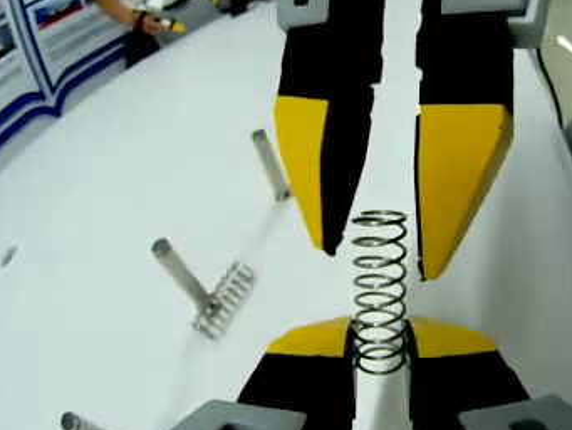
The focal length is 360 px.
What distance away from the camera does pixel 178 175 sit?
37.1 centimetres

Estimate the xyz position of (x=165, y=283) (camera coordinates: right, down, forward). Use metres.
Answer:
(-0.092, 0.053, 0.257)

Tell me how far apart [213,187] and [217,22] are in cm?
124.5

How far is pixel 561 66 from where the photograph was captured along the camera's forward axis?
62.32 inches

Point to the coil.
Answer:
(378, 296)

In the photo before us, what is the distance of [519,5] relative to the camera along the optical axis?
0.181ft

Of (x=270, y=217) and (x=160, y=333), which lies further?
(x=270, y=217)

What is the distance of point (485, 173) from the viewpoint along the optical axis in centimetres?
7.1

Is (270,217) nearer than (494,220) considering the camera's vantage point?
No

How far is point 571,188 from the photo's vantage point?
184 millimetres

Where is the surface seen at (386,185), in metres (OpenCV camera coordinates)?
(0.074, -0.021, 0.254)

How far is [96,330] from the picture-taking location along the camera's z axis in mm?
241

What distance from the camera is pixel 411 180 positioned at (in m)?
0.25

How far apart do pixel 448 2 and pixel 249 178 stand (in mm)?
266

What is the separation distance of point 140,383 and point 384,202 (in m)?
0.21

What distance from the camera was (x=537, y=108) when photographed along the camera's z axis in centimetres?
25.7

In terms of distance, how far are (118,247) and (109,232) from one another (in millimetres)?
35

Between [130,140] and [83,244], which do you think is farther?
[130,140]
